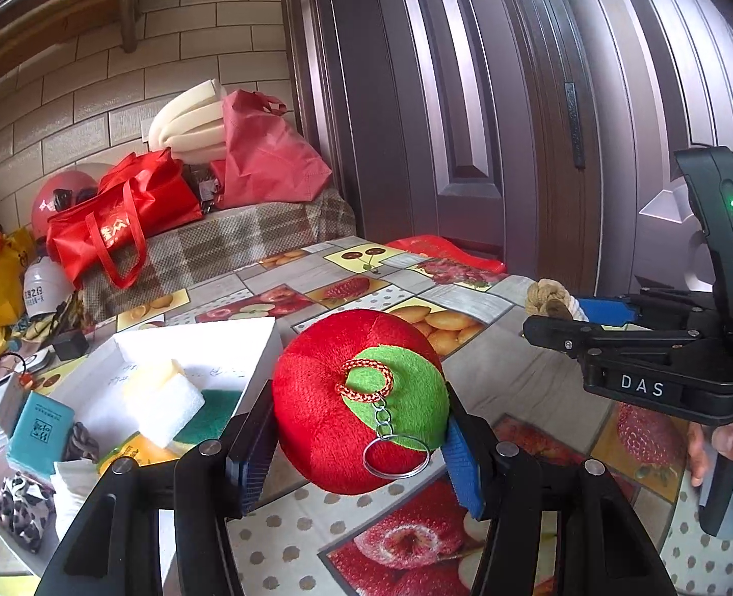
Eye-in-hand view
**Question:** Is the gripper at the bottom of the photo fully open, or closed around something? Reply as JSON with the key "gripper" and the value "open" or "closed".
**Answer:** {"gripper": "closed"}

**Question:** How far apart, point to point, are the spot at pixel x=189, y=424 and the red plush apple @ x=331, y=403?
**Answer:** Roughly 162 mm.

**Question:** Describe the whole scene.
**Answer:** A red and green plush toy with a key ring is between the black jaws of a gripper, above a table with a fruit-patterned cover. A white box with sponges and other small items is on the left, and another black gripper marked DAS is on the right. Red bags lie on a checked cloth in the background, near a brick-patterned wall and dark panelled doors.

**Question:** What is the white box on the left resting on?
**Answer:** A table with a fruit-patterned cover

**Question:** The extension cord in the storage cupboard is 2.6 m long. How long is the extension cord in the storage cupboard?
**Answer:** 2.6 m

